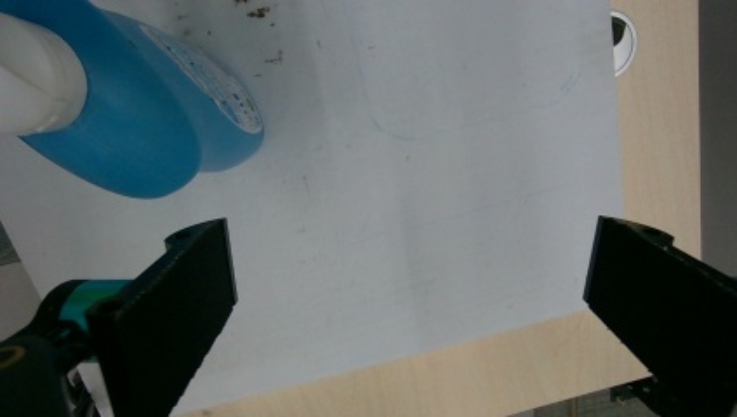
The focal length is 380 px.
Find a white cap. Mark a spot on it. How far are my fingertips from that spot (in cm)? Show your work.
Where the fingertips would meet: pixel (397, 229), depth ~ 11.2 cm
White cap: pixel (42, 72), depth ~ 10.4 cm
Ahead = object depth - fingertip depth = 10.4 - 11.2 = -0.8 cm
Right of the fingertips ~ -9.9 cm
Down from the fingertips ~ -4.4 cm
Straight-line distance = sqrt(ahead**2 + right**2 + down**2) = sqrt((-0.8)**2 + (-9.9)**2 + (-4.4)**2) = 10.9 cm
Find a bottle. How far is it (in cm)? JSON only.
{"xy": [120, 103], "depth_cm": 12.6}
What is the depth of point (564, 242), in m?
0.338
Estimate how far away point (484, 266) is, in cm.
33.7
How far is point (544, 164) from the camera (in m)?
0.319
